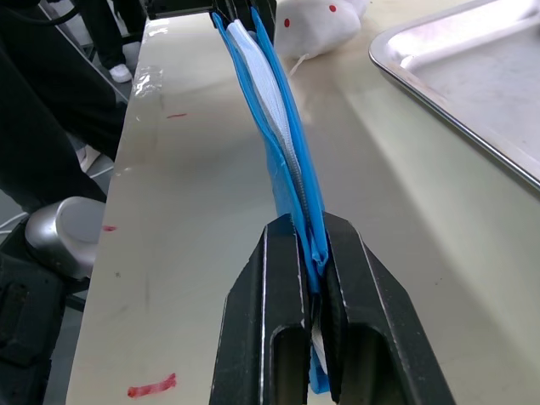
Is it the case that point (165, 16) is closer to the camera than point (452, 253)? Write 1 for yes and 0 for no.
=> 0
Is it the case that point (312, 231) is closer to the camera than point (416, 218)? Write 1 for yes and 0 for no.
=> 1
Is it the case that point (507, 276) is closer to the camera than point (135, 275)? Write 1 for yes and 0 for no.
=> 1
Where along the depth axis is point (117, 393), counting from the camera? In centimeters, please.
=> 13.2 centimetres.
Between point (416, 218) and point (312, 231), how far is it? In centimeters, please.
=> 10.6 centimetres.
